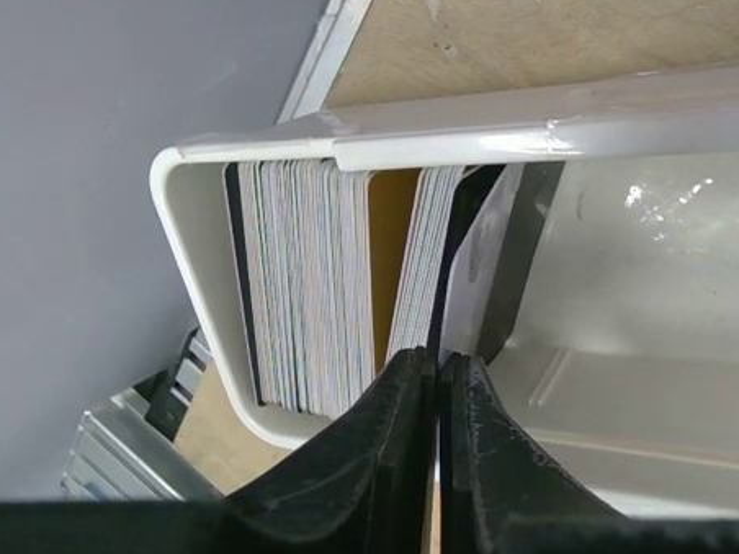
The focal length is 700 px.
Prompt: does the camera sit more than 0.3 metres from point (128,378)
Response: yes

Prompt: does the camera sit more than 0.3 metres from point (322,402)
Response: no

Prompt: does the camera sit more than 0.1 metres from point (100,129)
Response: yes

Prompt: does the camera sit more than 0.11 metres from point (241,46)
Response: yes

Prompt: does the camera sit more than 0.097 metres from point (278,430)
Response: yes

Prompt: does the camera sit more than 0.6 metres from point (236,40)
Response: no

